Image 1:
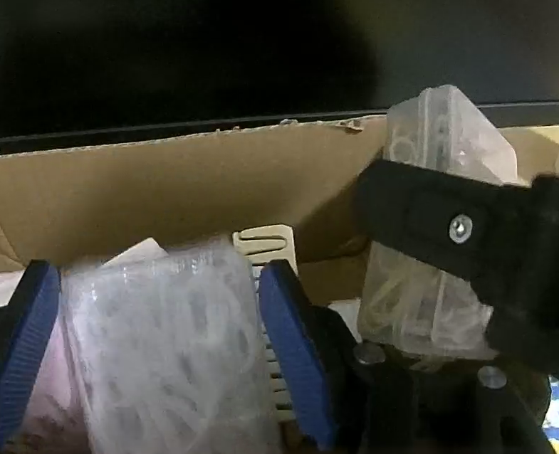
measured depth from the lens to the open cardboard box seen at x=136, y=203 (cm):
21
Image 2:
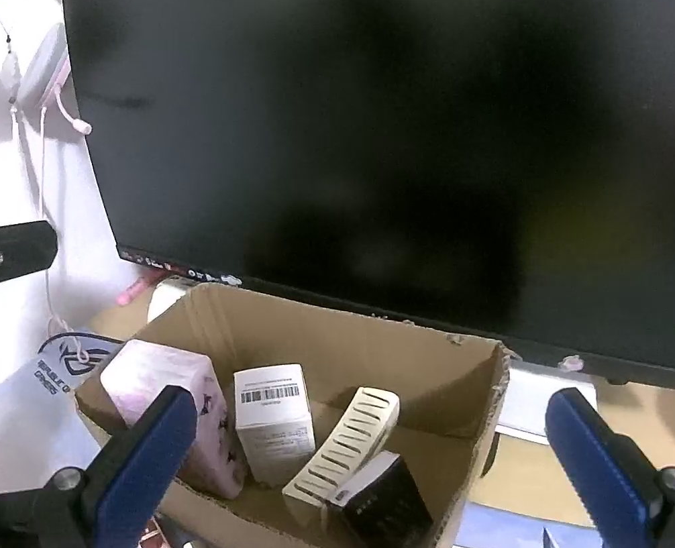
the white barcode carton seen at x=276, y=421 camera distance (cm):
23
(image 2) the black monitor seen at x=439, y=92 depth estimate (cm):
19
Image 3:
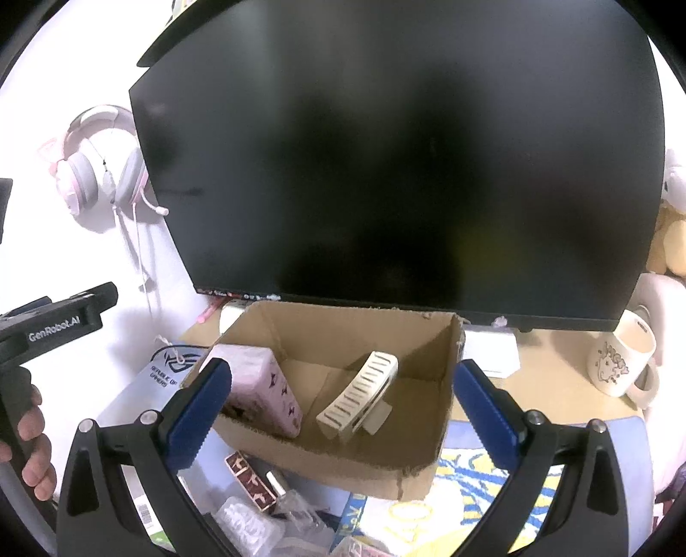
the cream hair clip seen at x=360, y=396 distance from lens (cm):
24
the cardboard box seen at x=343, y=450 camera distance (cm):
23
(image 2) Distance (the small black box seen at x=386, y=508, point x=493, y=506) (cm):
10
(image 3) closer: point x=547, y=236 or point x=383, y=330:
point x=547, y=236
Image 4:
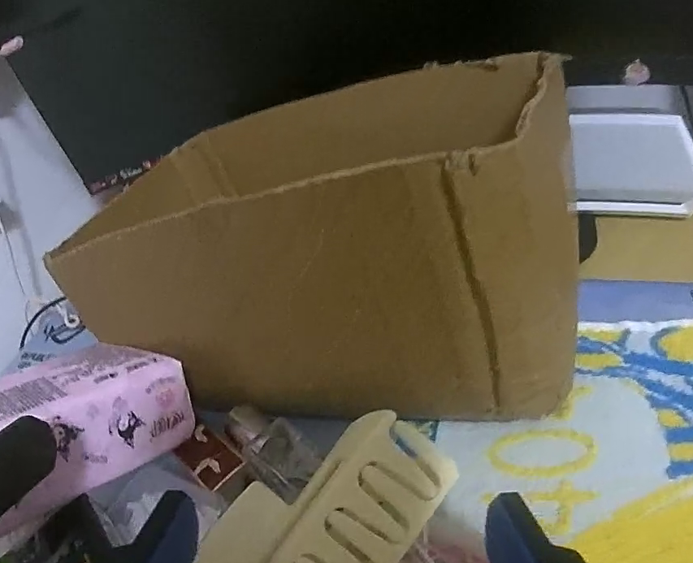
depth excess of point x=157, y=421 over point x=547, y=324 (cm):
4
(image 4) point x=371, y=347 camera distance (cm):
17
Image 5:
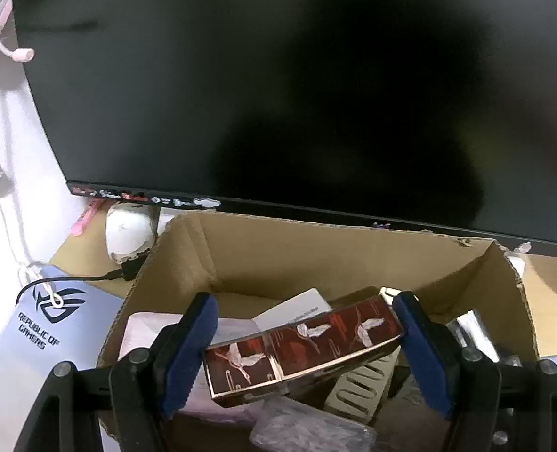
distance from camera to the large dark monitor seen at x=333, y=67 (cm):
13
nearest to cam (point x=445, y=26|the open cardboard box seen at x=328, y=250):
point x=445, y=26
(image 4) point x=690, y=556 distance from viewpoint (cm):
11
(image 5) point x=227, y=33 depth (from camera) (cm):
13
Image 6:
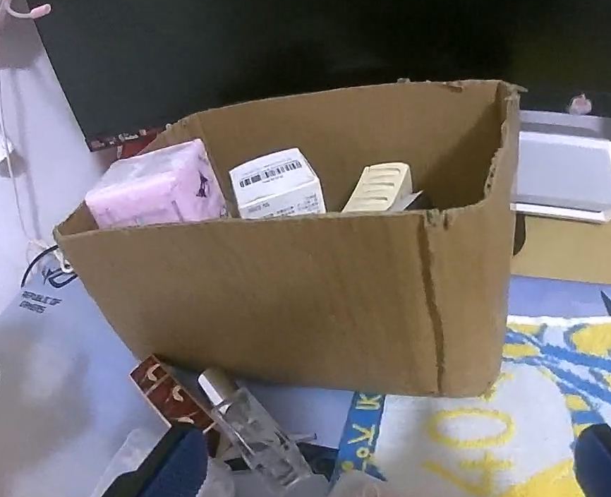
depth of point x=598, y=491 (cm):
7
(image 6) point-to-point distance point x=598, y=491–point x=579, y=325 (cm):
16
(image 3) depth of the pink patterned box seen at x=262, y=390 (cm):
20
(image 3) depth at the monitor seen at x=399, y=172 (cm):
19
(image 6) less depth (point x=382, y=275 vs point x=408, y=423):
point x=382, y=275
